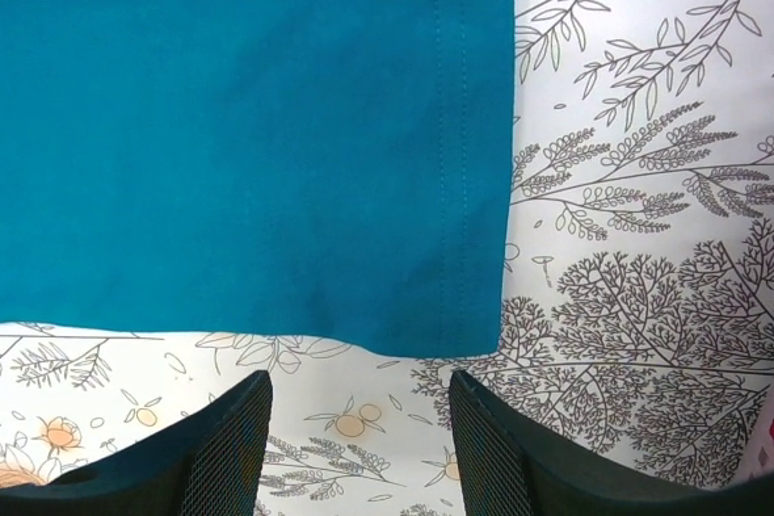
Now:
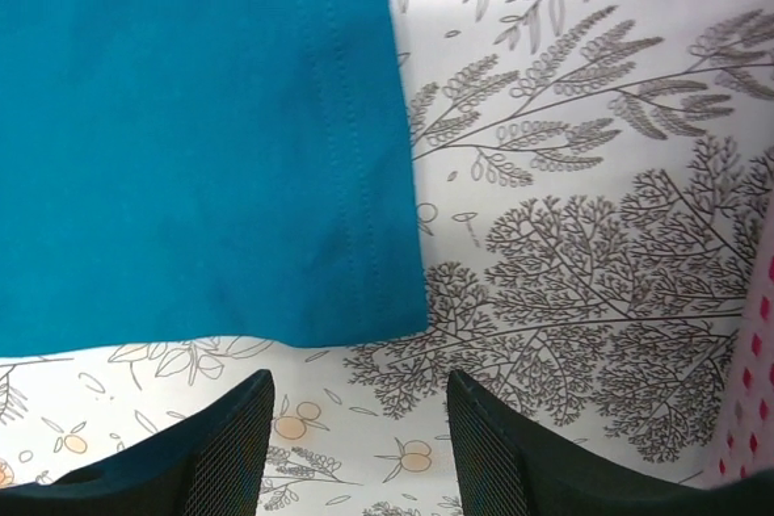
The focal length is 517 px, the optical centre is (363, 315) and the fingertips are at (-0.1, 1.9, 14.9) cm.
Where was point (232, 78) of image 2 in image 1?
[366, 116]
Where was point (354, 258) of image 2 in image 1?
[445, 282]
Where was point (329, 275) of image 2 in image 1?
[418, 294]
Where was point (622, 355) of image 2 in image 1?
[660, 397]
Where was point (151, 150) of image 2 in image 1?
[280, 166]
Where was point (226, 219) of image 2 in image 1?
[334, 234]
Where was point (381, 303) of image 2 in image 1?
[461, 325]
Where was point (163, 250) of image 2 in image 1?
[271, 253]
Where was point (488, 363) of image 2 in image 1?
[540, 389]
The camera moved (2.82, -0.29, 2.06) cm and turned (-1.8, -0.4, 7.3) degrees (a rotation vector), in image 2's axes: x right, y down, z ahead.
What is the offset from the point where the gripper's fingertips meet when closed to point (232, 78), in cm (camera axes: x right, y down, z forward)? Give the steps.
Same point in image 1: (366, 116)
Lens distortion: small
Without the rotation = (366, 116) rotated by (1.8, 0.4, -7.3) degrees = (343, 98)
Shift in x = 343 - 232 = 111 px
Pixels from centre = 343 - 363 = -20 px
Depth = (focal length * move right - pixels from centre * move ahead) / shift = (517 * 2.82 - (-20) * 2.06) / 111 = (1457.94 - (-41.2)) / 111 = 1499.14 / 111 = 13.5 cm
Right of the camera = (x - centre x) * depth / focal length = (232 - 363) * 13.5 / 517 = -3.4 cm
Down from the camera = (y - centre y) * depth / focal length = (78 - 315) * 13.5 / 517 = -6.2 cm
From the fingertips = (right, down, depth) - fingertips = (-3.4, -6.2, 13.5) - (-0.1, 1.9, 14.9) = (-3.3, -8.1, -1.4) cm
Between the fingers? no
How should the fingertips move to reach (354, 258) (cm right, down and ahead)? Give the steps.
Same point in image 1: (445, 282)
Lens distortion: small
Without the rotation = (445, 282) rotated by (1.8, 0.4, -7.3) degrees = (443, 255)
Shift in x = 443 - 354 = 89 px
Pixels from centre = 443 - 363 = 80 px
Depth = (focal length * move right - pixels from centre * move ahead) / shift = (517 * 2.82 - 80 * 2.06) / 89 = (1457.94 - 164.8) / 89 = 1293.14 / 89 = 14.5 cm
Right of the camera = (x - centre x) * depth / focal length = (354 - 363) * 14.5 / 517 = -0.3 cm
Down from the camera = (y - centre y) * depth / focal length = (258 - 315) * 14.5 / 517 = -1.6 cm
From the fingertips = (right, down, depth) - fingertips = (-0.3, -1.6, 14.5) - (-0.1, 1.9, 14.9) = (-0.2, -3.5, -0.4) cm
Between the fingers? no
